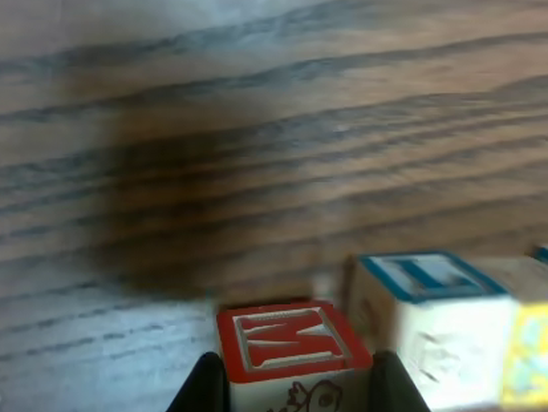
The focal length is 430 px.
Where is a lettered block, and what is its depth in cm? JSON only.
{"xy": [430, 310], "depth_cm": 9.5}
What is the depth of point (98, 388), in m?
0.114
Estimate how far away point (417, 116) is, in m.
0.112
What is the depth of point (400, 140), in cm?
11.3
